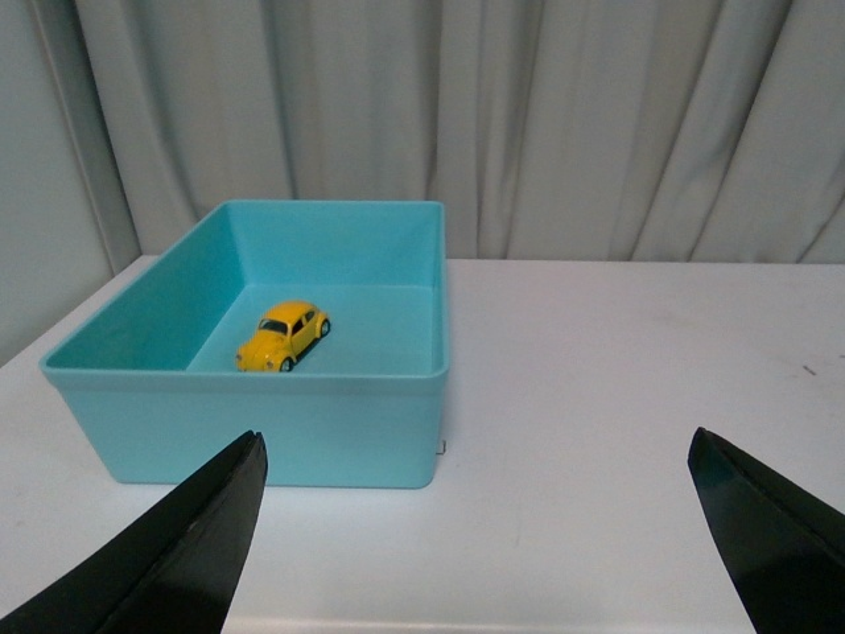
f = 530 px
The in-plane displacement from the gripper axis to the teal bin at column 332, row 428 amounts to 6.4 cm left and 14.7 cm down.
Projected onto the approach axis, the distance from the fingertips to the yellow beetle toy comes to 30.9 cm.
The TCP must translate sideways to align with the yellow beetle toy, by 12.6 cm left.
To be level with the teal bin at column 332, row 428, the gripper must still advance 17.0 cm.
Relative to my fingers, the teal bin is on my left.
